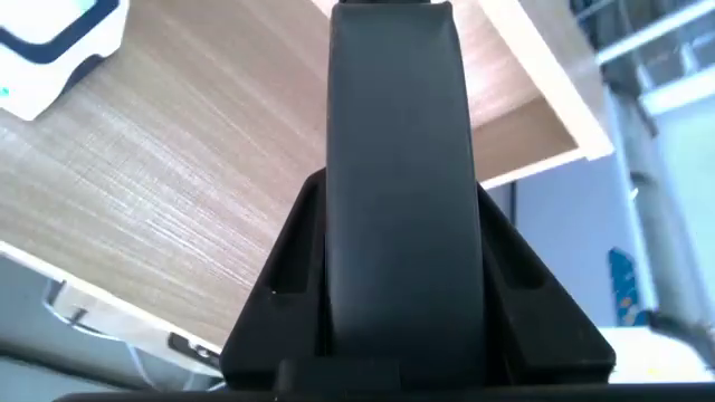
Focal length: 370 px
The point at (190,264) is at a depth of 31.0 centimetres.
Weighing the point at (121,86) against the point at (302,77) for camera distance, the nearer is the point at (121,86).
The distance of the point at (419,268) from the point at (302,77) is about 42.4 centimetres.
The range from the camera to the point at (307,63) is 46.9 centimetres.
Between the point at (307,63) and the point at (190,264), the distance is 29.2 centimetres.
